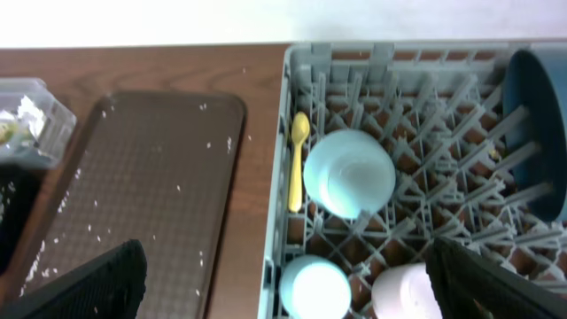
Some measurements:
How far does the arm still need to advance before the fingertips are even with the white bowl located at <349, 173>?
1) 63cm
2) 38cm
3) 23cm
3) 23cm
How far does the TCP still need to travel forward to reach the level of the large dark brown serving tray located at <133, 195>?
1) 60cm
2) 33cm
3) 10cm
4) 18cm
2) 33cm
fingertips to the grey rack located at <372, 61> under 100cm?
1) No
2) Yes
2) Yes
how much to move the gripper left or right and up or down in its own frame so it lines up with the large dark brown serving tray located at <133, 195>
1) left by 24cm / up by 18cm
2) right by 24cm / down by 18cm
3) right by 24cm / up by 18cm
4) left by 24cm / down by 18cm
4) left by 24cm / down by 18cm
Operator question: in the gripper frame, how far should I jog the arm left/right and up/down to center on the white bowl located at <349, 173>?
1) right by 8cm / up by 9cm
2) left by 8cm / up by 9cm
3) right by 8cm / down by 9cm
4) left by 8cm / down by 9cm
3) right by 8cm / down by 9cm
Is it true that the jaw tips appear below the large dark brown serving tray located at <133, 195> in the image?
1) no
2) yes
2) yes
